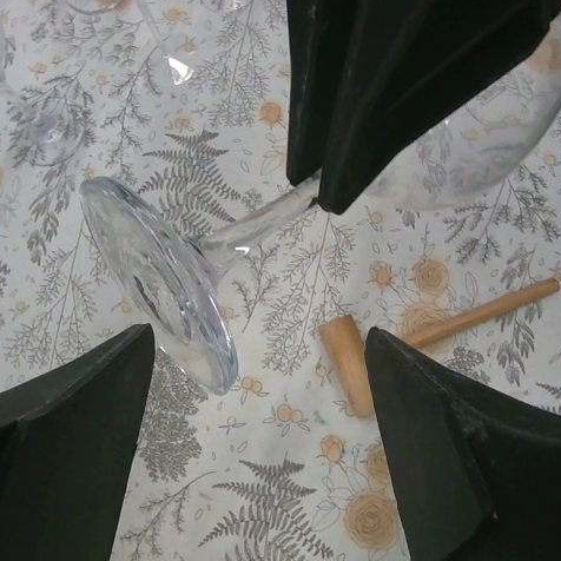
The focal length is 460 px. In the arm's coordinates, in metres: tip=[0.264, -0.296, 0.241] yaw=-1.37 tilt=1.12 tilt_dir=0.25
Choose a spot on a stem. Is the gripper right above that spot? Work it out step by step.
Stem: at (232, 242)
Going straight down, the gripper lands at: (293, 373)
Gap right in the image ≈ -0.006 m
Gap up in the image ≈ 0.026 m
Image right, in the arm's axes = (cos(yaw), sin(yaw)) = (cos(-1.37), sin(-1.37)) = (0.199, -0.980)
Image up, in the arm's axes = (-sin(yaw), cos(yaw)) = (0.980, 0.199)
Move = gap right × image right + gap up × image up = -0.006 × (0.199, -0.980) + 0.026 × (0.980, 0.199) = (0.024, 0.011) m
Target = tip + move = (0.264, -0.296) + (0.024, 0.011) = (0.288, -0.285) m
Length of the move = √(0.024² + 0.011²) = 0.026 m
Lined up (within 0.02 m)? 0.026 ≥ 0.02, so no
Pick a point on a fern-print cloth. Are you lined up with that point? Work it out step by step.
Fern-print cloth: at (266, 472)
Going straight down, the gripper lands at: (293, 373)
Gap right in the image ≈ -0.020 m
Gap up in the image ≈ -0.073 m
Image right, in the arm's axes = (cos(yaw), sin(yaw)) = (cos(-1.37), sin(-1.37)) = (0.199, -0.980)
Image up, in the arm's axes = (-sin(yaw), cos(yaw)) = (0.980, 0.199)
Move = gap right × image right + gap up × image up = -0.020 × (0.199, -0.980) + (-0.073) × (0.980, 0.199) = (-0.076, 0.005) m
Target = tip + move = (0.264, -0.296) + (-0.076, 0.005) = (0.188, -0.291) m
Length of the move = √((-0.076)² + 0.005²) = 0.076 m
Lined up (within 0.02 m)? 0.076 ≥ 0.02, so no
